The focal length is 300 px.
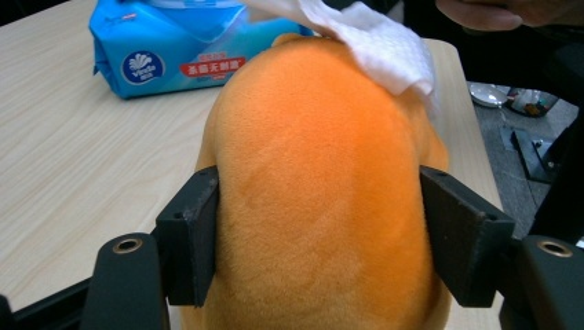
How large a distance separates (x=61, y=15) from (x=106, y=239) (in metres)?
0.430

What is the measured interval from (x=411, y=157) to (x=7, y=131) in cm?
31.8

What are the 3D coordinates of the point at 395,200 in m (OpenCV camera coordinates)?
(0.028, 0.009, 0.079)

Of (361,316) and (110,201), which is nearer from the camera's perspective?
(361,316)

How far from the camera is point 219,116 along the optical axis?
8.8 centimetres

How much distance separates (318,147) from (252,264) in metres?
0.034

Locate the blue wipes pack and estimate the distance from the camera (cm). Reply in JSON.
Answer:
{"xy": [186, 48], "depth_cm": 26.4}

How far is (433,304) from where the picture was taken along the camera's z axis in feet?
0.265

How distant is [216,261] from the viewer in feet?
0.261

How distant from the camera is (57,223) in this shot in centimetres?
18.8

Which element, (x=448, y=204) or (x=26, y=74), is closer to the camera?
(x=448, y=204)

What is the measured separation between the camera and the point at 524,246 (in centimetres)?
6.3

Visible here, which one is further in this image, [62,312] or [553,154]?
[553,154]

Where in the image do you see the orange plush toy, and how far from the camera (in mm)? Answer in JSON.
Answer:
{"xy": [317, 200], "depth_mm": 76}

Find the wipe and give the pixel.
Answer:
[375, 41]

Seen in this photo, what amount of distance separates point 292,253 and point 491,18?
18.4cm

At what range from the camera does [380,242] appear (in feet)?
0.251

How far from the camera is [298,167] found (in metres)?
0.078

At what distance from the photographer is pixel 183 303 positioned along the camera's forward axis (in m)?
0.069

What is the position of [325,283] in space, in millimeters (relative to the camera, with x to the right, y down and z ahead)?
(8, 29, 73)
